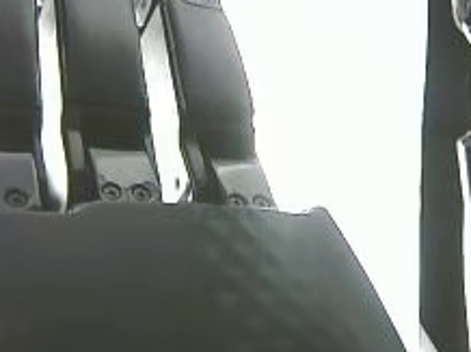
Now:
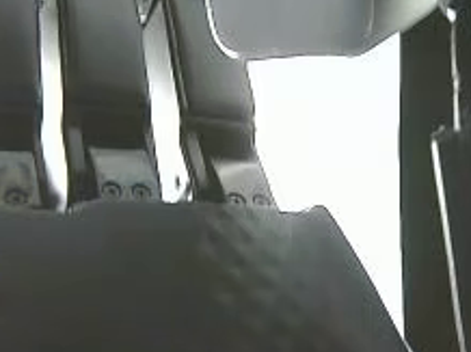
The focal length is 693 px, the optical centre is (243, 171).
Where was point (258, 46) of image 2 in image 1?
out of view
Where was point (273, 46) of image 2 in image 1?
out of view
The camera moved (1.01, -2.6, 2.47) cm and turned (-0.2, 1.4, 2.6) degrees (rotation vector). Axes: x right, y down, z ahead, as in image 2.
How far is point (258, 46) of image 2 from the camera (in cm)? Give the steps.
In image 1: out of view, so can't triangulate
Depth by eye ≈ 10.4 cm
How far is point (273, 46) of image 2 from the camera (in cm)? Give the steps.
In image 1: out of view, so can't triangulate
Depth by eye ≈ 10.3 cm
